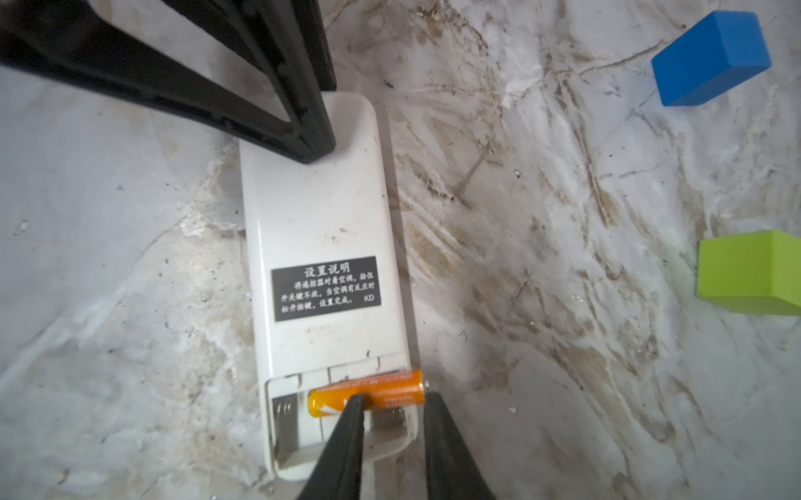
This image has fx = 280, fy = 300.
From the camera's view, which side of the blue cube located at 719,54 should you push, left or right, to slide it away from the black label located at 326,287?
Answer:
left
Reading the picture downward from its upper edge, which comes last, the blue cube located at 719,54 or the thin orange cylindrical battery located at 393,389?
Answer:
the thin orange cylindrical battery
Which side edge of the image is the blue cube located at 719,54 not nearer to than the thin orange cylindrical battery located at 393,389, left or right?
Answer:
left
Comparing closeness to the camera, which of these claims is a mistake: the thin orange cylindrical battery located at 393,389 is nearer or the blue cube located at 719,54 is nearer?
Answer:
the blue cube is nearer
